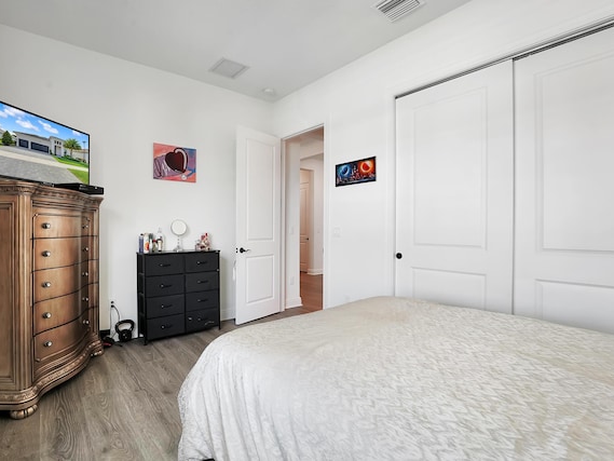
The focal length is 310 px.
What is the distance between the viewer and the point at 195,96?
12.2 feet

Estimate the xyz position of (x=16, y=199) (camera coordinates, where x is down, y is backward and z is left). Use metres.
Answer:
(-0.19, -1.91, 1.77)

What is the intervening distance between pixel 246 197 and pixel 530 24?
9.58ft

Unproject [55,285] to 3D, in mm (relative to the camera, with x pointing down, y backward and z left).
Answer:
(385, -2185, 1759)

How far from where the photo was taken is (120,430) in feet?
5.76

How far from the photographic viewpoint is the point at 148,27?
8.82 ft

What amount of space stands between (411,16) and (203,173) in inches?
106

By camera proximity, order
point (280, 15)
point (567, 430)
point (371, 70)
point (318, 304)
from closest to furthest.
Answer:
1. point (567, 430)
2. point (280, 15)
3. point (371, 70)
4. point (318, 304)

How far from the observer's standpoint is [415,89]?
2712 mm

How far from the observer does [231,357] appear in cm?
123

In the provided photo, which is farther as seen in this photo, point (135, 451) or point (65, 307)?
point (65, 307)

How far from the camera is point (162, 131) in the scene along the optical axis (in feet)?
11.5

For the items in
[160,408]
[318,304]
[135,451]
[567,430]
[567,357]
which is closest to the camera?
[567,430]

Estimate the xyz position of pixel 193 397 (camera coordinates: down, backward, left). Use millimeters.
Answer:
(722, -1345, 489)

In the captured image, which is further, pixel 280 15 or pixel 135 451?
pixel 280 15

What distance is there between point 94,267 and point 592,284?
12.2 feet

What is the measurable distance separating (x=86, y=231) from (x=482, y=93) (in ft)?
11.1

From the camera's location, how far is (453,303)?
7.98 ft

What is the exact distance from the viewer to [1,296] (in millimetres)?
1911

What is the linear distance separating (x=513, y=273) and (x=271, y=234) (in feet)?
8.76

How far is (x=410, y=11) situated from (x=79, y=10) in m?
2.62

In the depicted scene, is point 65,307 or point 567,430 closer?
point 567,430

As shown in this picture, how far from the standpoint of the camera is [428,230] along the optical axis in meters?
2.61
